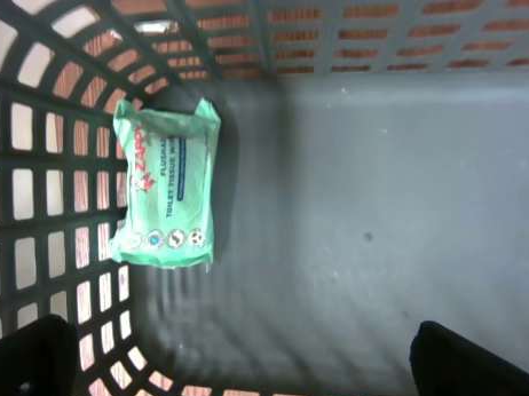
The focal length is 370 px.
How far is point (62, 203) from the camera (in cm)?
21.2
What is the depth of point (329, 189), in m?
0.273
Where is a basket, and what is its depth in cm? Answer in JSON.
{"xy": [336, 78], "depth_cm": 25.3}
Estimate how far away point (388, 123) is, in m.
0.263
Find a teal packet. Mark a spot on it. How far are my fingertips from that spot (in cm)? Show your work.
Where the fingertips would meet: at (238, 338), depth: about 9.5 cm
Teal packet: at (165, 235), depth: about 24.9 cm
Ahead = object depth - fingertip depth = 24.9 - 9.5 = 15.4 cm
Right of the fingertips: about -5.0 cm
Down from the fingertips: about -1.5 cm
Straight-line distance = sqrt(ahead^2 + right^2 + down^2) = sqrt(15.4^2 + (-5.0)^2 + (-1.5)^2) = 16.3 cm
